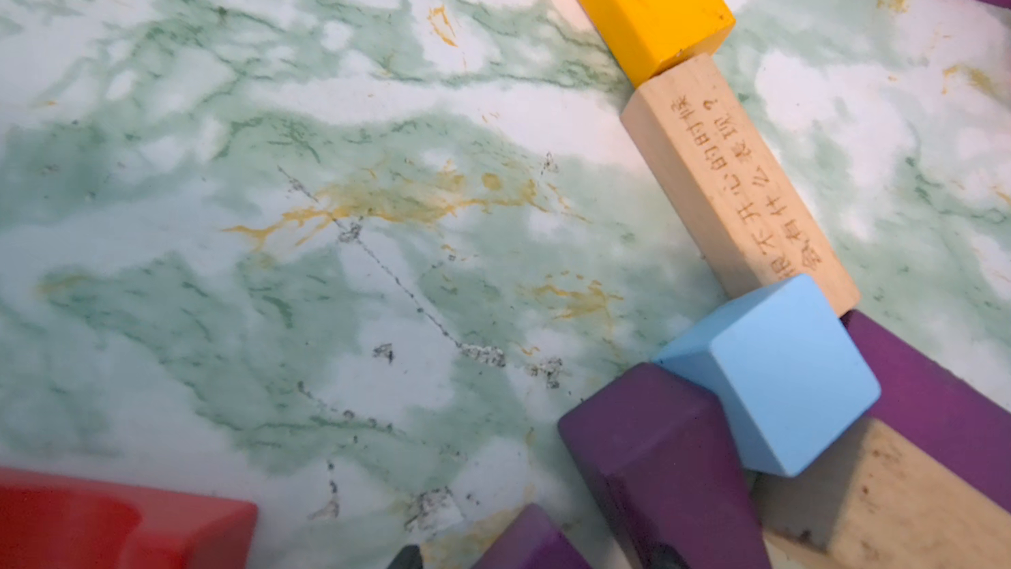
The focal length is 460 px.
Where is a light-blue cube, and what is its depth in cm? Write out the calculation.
Position in the image: (773, 354)
Endpoints: (726, 415), (838, 319)
Apparent size = √((838 − 726)² + (415 − 319)²) = 148 px
Physical size ≈ 3.1 cm
Depth = focal length × physical size / apparent size = 460 × 3.1 / 148 = 9.6 cm
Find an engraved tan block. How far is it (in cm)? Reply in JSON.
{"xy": [750, 223], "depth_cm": 11.9}
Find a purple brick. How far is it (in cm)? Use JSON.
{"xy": [650, 442], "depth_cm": 9.7}
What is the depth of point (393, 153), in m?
0.120
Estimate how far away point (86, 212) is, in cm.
10.4
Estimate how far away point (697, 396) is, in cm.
10.2
